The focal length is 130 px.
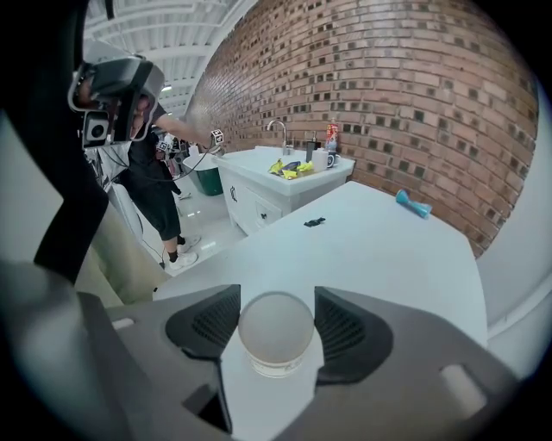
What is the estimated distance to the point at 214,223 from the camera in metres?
1.54

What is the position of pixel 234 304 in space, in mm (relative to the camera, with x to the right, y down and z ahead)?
(-36, 69, 96)

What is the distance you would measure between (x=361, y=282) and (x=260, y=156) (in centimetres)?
102.8

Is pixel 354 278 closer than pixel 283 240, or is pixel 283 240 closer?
pixel 354 278

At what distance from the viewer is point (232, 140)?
1.65m

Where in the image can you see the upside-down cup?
[274,340]

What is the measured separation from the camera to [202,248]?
4.043ft

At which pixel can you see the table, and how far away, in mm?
[379,251], 243 mm

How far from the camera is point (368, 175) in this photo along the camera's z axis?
59.8 cm

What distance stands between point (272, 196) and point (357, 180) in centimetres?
50.3

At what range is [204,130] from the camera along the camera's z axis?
2.55 metres

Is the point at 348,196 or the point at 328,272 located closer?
the point at 328,272

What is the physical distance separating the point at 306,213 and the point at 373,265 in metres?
0.21

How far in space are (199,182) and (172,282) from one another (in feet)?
7.61

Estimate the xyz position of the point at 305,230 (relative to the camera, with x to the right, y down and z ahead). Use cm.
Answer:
(6.9, 1.9, 30.7)

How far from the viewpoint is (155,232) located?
1.40m

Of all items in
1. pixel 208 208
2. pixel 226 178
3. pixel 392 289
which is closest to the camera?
pixel 392 289

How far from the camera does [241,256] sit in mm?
251

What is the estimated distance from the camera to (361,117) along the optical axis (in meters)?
0.48
